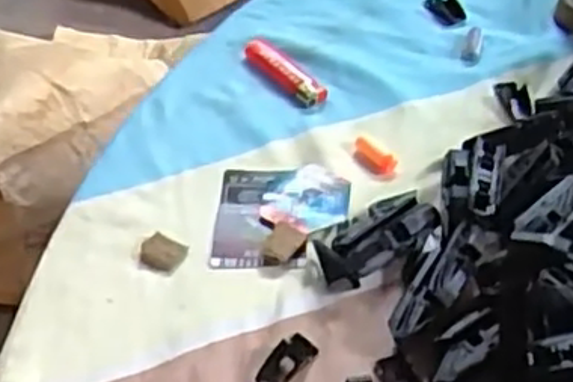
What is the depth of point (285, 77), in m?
0.696
